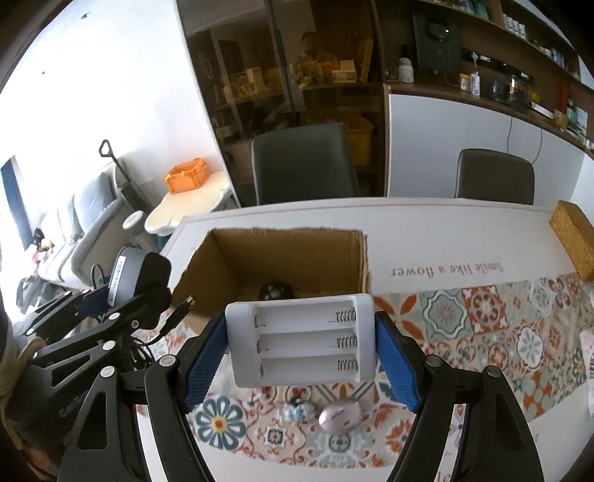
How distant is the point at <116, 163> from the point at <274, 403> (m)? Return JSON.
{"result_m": 1.922}
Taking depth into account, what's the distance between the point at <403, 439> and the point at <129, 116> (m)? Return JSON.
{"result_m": 2.208}
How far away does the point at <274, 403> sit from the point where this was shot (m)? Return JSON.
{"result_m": 0.288}
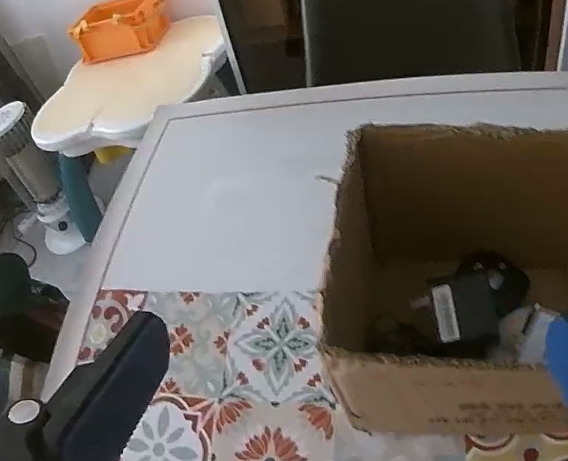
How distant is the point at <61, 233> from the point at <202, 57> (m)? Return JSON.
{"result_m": 0.836}
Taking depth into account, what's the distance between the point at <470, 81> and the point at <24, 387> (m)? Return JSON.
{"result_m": 0.643}
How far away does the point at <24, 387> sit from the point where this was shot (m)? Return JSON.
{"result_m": 0.439}
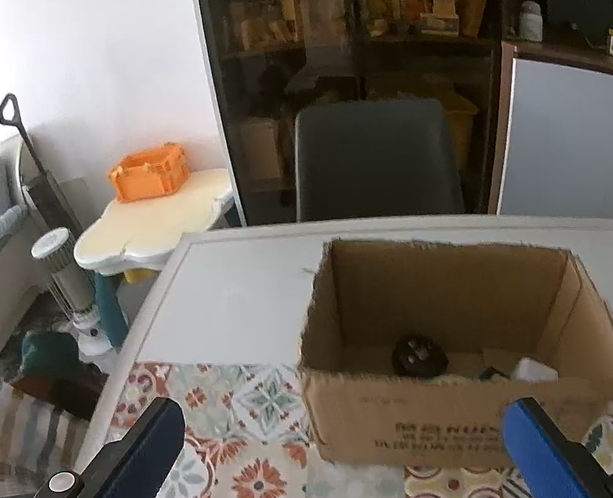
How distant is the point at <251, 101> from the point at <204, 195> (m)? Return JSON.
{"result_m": 0.404}
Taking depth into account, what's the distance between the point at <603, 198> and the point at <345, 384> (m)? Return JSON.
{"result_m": 1.211}
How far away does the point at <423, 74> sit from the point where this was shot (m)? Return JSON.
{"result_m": 1.089}
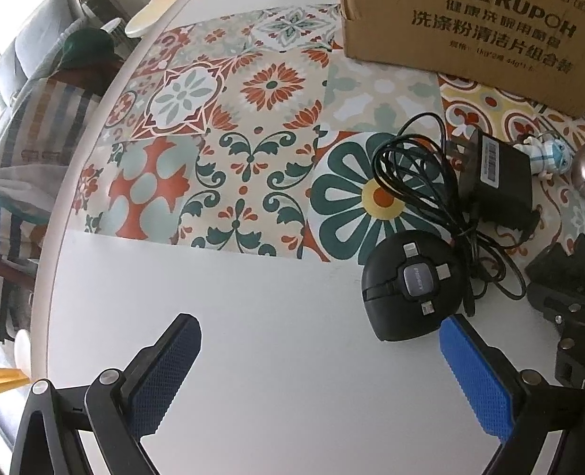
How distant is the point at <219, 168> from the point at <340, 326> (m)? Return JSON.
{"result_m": 0.136}
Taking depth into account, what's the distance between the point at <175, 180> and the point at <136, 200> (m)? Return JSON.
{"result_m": 0.041}
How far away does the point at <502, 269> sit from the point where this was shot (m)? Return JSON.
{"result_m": 0.136}
